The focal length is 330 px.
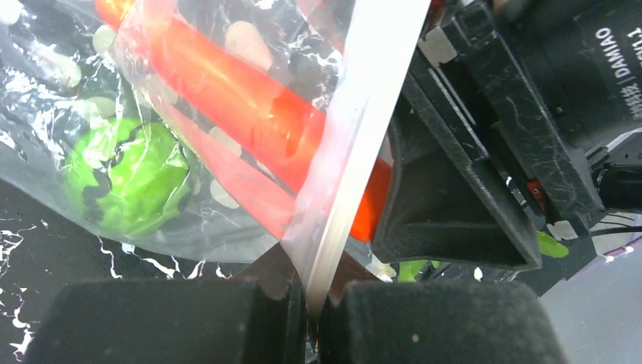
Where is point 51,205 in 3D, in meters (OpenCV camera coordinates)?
(-0.219, 0.017, 0.269)

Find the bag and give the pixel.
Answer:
[193, 239]

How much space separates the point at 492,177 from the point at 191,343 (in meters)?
0.111

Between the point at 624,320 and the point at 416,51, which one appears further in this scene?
the point at 624,320

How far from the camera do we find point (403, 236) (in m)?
0.155

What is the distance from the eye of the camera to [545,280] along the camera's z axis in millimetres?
430

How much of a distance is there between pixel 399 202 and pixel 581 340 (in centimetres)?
51.4

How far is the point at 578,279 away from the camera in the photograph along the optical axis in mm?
450

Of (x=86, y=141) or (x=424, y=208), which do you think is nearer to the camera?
(x=424, y=208)

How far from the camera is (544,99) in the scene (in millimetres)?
95

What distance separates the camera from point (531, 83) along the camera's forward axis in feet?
0.285

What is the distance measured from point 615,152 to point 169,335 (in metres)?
0.600

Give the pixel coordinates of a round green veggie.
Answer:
[125, 174]

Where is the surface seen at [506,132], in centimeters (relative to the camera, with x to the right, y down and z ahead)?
(5.6, -1.6, 9.6)

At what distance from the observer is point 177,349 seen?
3.0cm

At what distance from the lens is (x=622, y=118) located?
0.093 m

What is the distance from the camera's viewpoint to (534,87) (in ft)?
0.285

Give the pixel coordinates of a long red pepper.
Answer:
[243,106]

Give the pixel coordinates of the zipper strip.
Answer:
(364,129)

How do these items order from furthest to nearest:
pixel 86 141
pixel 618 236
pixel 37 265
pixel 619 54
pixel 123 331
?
pixel 618 236 → pixel 37 265 → pixel 86 141 → pixel 619 54 → pixel 123 331

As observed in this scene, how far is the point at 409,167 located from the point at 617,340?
1.947 ft
